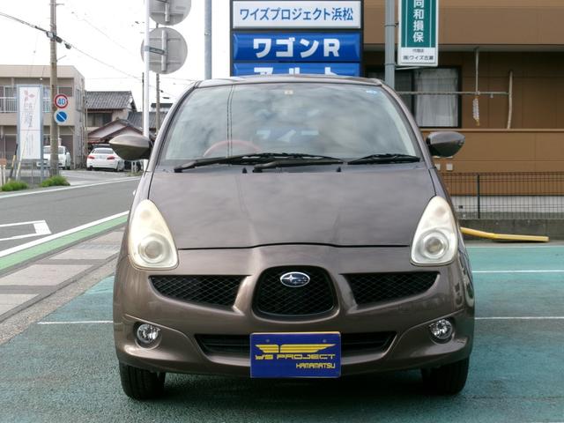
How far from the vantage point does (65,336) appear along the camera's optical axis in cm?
538

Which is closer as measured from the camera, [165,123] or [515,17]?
[165,123]

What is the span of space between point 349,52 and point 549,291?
6939mm

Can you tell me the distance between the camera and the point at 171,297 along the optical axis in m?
3.36

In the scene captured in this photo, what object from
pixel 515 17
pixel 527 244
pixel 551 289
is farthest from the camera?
pixel 515 17

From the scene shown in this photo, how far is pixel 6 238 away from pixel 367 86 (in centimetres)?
797

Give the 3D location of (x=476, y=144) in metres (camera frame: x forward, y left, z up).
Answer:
(15.18, -3.97, 1.36)

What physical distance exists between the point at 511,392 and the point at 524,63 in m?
13.8

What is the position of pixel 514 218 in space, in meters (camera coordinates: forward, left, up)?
(11.45, -3.58, -0.10)

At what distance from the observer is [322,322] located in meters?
3.25

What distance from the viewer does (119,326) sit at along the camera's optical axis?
11.6 ft

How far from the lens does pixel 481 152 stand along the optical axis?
1518 centimetres

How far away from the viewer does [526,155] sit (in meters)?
15.2

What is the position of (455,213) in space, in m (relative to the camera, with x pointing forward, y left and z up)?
(3.76, -0.88, -0.01)

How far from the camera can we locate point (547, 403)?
3.77m

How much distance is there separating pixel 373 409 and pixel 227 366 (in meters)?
0.85

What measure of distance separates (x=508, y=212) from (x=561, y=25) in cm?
580

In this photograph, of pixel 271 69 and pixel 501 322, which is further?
pixel 271 69

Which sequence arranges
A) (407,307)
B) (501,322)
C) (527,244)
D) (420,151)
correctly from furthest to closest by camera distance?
1. (527,244)
2. (501,322)
3. (420,151)
4. (407,307)

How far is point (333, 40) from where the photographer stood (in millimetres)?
12906

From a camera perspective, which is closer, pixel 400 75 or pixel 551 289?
pixel 551 289

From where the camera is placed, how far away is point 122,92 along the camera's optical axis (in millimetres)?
69000

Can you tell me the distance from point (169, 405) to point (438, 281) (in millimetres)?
1494
